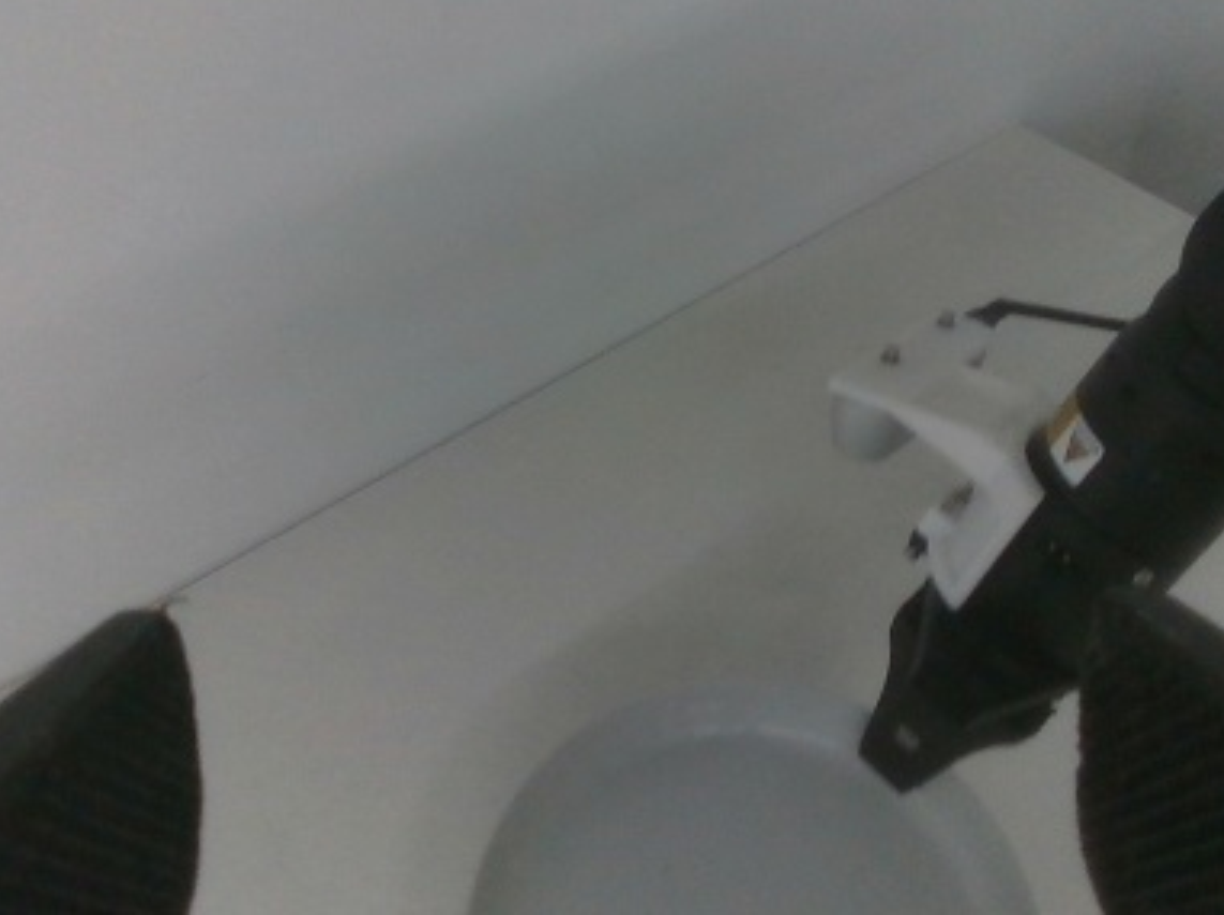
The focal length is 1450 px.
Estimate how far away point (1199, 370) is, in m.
0.38
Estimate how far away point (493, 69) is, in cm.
62.5
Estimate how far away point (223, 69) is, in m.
0.54
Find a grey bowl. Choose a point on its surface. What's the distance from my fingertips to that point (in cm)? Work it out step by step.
Where the fingertips would meet: pixel (638, 716), depth ≈ 11.9 cm
Grey bowl: pixel (737, 820), depth ≈ 60.0 cm
Ahead = object depth − fingertip depth = 60.0 − 11.9 = 48.1 cm
Right of the fingertips ≈ 5.7 cm
Down from the fingertips ≈ 16.8 cm
Total distance = √(ahead² + right² + down²) = √(48.1² + 5.7² + 16.8²) = 51.3 cm
